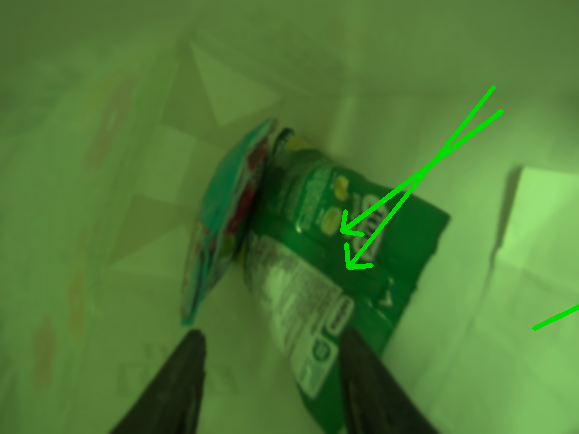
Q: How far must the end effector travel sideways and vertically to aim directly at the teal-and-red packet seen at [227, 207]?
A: left 0.023 m; up 0.004 m
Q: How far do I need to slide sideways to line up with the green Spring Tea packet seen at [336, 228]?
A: right 0.041 m
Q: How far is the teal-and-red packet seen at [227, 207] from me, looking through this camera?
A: 0.164 m
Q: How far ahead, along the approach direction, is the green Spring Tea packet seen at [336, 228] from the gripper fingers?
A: 0.074 m
